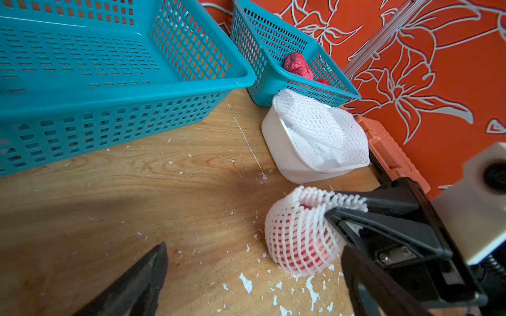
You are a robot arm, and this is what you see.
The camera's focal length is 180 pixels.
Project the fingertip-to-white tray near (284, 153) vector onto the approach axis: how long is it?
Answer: Close to 196mm.
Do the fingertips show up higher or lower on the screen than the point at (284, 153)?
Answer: In the frame, the fingertips appear lower than the point at (284, 153).
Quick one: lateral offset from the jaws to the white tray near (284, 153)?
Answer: 47mm right, more or less.
